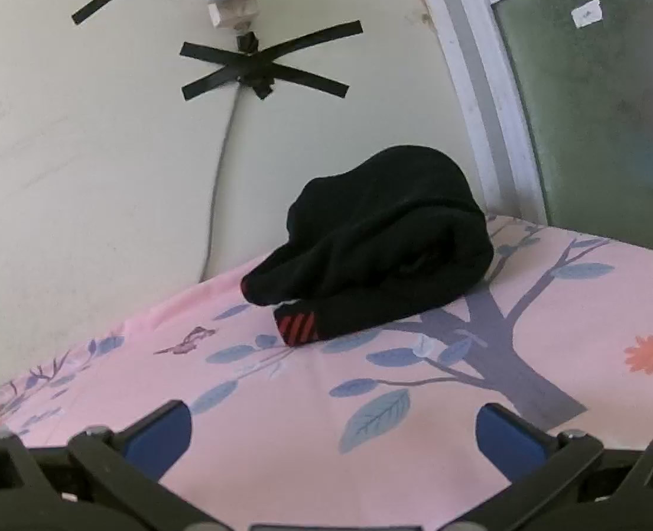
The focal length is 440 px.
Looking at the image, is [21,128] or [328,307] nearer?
[328,307]

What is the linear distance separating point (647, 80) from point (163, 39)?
1.715ft

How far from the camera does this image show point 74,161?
46.6cm

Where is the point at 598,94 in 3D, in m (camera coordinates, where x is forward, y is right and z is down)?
(0.351, 0.267, -0.176)

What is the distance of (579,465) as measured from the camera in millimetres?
68

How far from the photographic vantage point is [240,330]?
0.40 m

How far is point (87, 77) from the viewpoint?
1.470 feet

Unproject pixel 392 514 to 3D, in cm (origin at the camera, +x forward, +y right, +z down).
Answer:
(14.7, 2.5, 9.4)

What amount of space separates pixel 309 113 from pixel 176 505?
0.52 m

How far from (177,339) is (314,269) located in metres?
0.21

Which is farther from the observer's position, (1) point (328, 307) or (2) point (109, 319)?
(2) point (109, 319)

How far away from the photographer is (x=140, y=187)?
1.624 ft

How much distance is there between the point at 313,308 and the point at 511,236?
0.20 metres

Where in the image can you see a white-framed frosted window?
(647, 102)

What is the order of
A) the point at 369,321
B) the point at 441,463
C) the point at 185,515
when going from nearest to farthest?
the point at 185,515, the point at 441,463, the point at 369,321

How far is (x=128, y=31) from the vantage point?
0.45m

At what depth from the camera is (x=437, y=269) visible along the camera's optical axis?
290mm

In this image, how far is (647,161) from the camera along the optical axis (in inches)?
12.99
